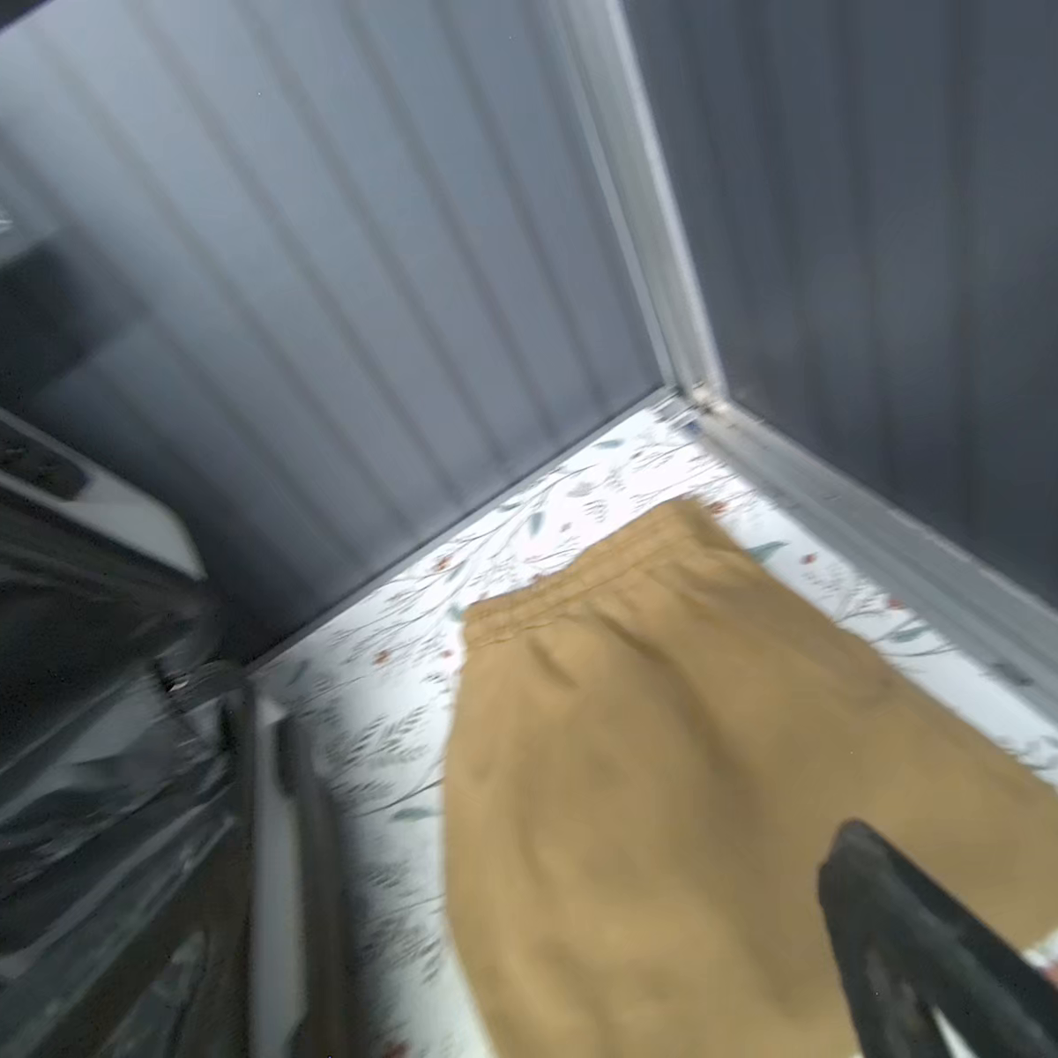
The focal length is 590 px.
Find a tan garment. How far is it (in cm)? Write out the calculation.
Location: (681, 725)
Endpoints: (459, 954), (906, 680)
Size in pixels = √((906 − 459)² + (954 − 680)²) = 524 px
Real size ≈ 24.5 cm
Distance = focal length × real size ÷ size in pixels = 590 × 24.5 ÷ 524 = 27.6 cm
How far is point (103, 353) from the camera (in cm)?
43.3
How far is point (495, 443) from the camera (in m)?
0.574
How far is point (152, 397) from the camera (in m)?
0.458
